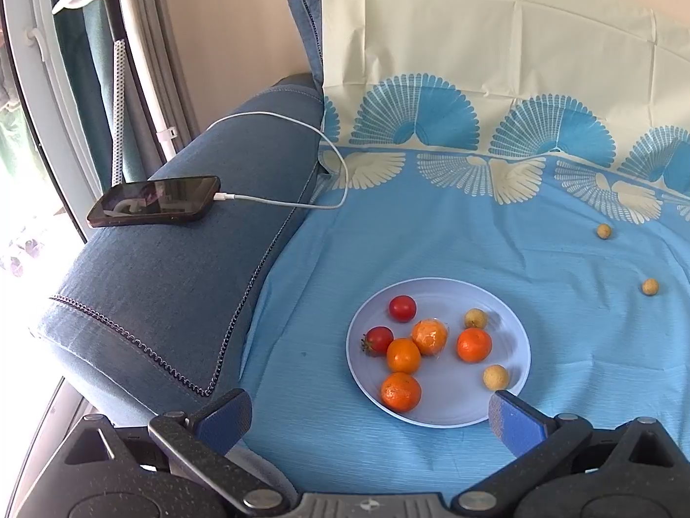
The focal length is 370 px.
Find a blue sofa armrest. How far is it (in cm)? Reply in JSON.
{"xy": [144, 325], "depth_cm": 26.9}
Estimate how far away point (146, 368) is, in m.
0.259
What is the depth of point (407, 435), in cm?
33.1
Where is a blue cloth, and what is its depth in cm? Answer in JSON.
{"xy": [616, 354], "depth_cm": 37.3}
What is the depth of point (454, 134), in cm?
67.2
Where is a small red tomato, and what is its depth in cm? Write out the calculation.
Location: (376, 340)
Opposite edges: (369, 354), (384, 327)
Size in pixels = sqrt((384 - 369)^2 + (354 - 327)^2) = 31 px
Physical size: about 3.3 cm
Distance = focal length * physical size / size in pixels = 370 * 3.3 / 31 = 39.4 cm
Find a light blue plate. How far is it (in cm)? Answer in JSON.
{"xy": [455, 396], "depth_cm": 35.6}
